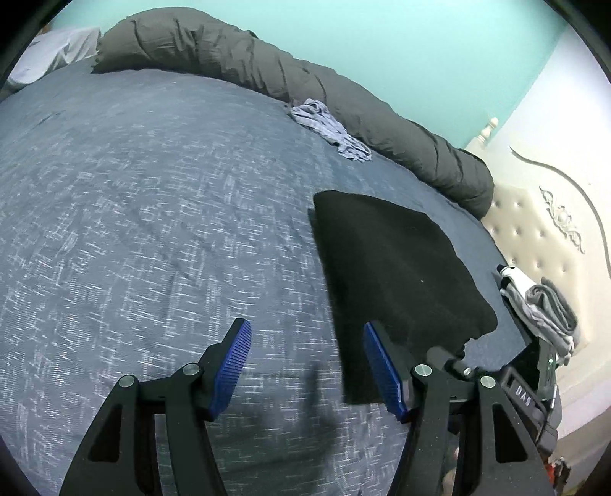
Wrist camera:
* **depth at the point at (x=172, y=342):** 0.13m.
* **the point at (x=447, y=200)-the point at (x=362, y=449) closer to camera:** The point at (x=362, y=449).
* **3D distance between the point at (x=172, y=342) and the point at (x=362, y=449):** 0.17m.
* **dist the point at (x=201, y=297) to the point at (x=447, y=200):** 1.03m.
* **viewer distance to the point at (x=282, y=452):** 0.11m.
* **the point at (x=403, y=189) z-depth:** 0.62m.
